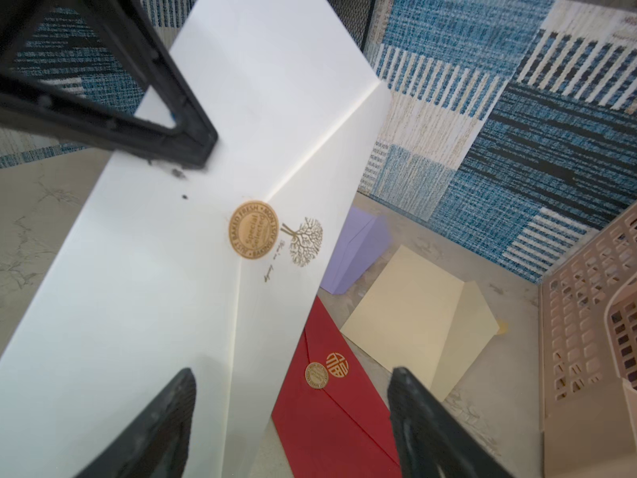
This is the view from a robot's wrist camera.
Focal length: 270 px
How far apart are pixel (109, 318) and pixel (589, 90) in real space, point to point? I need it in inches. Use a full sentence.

The distance of pixel (109, 318) from pixel (589, 90) is about 23.4 in.

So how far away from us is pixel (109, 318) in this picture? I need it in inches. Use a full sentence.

In this image, the depth of pixel (109, 318) is roughly 3.5 in.

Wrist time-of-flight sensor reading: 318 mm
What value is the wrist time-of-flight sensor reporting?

318 mm

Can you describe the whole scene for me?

A large white envelope with a round gold seal and a small tree design is close to the camera, with black gripper parts around it. Behind it, red, cream and purple envelopes lie on a pale marbled surface. Blue and white patterned fabric fills the background, and a pinkish basket with holes is on the right.

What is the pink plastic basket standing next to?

It is next to the blue and white patterned fabric, at the right side of the scene.

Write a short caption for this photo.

Gripper among colorful envelopes

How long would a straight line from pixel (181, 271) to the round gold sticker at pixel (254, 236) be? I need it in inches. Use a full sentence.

From pixel (181, 271) to the round gold sticker at pixel (254, 236) it is 1.4 in.

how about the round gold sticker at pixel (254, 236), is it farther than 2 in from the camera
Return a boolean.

True

